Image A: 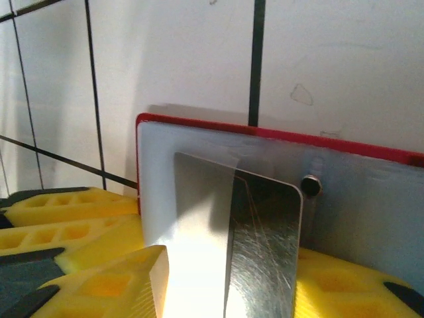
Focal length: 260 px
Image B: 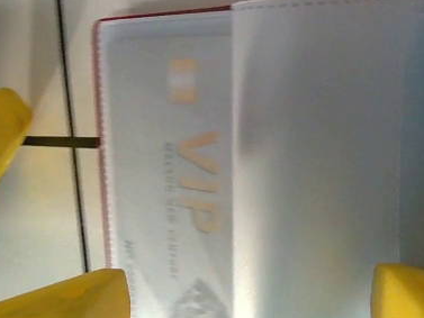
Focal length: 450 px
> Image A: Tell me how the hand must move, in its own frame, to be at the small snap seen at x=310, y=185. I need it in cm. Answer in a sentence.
I can touch the small snap seen at x=310, y=185 with my fingertips by moving 2.8cm right, 3.0cm up and 0.1cm forward.
